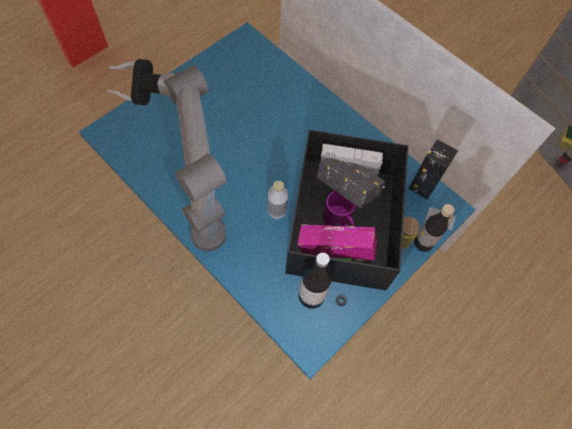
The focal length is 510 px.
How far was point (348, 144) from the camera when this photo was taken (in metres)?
1.54

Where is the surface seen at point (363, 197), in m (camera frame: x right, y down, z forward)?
(0.218, -0.047, 1.429)

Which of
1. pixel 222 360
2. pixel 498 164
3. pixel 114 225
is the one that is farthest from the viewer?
pixel 114 225

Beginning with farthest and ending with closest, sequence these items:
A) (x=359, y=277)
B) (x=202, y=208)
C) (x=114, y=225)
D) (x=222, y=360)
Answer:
(x=114, y=225) > (x=222, y=360) > (x=359, y=277) > (x=202, y=208)

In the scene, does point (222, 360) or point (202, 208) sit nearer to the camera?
point (202, 208)

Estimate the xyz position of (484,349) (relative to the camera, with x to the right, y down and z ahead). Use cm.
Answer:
(82.8, 56.0, 211.0)

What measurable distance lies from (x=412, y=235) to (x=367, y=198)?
0.17 metres

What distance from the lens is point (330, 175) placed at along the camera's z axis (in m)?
1.48

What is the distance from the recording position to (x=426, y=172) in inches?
59.67

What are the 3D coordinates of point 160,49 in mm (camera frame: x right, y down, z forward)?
(-680, -893, 2742)

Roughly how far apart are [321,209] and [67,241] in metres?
1.26

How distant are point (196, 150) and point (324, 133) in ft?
1.57

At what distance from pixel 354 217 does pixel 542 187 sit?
1.37 metres

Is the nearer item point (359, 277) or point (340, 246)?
point (340, 246)

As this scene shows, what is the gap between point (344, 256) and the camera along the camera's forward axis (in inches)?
53.83

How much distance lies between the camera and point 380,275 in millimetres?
1382

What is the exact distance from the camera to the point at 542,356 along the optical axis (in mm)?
2107

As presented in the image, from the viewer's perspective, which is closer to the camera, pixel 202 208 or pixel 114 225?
pixel 202 208

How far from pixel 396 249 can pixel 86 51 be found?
206.5cm

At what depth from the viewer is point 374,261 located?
4.979ft

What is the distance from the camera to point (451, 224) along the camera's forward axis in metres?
1.58

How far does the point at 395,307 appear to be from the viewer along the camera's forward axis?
2.17 metres

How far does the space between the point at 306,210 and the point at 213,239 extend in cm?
30.4
